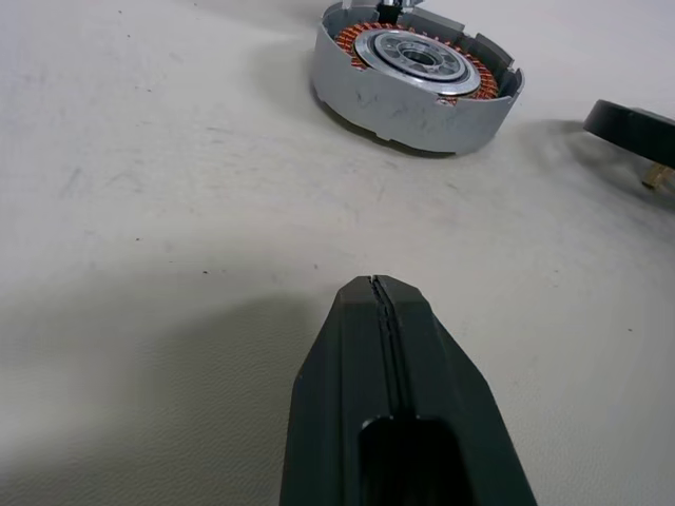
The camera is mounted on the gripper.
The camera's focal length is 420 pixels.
[request] How far is the spot at pixel (118, 376) from where the picture was taken? Roughly is fine. Say it as you would aloud.
[reply] Nine centimetres.
[request] Find the depth of the spot at pixel (525, 305). Roughly is fine. Say it as you would aloud.
[reply] Thirteen centimetres.
[request] Tell me the distance between the camera and the spot at pixel (393, 63). Roughly is fine. Say it as you would aloud.
[reply] Seventeen centimetres.
[request] Is it the case that the spot at pixel (208, 189) is closer to the camera than the spot at pixel (612, 219)?
[reply] Yes.
[request] Depth reading at the spot at pixel (44, 195)? Roughly is fine. Say it as you would aloud.
[reply] Twelve centimetres.
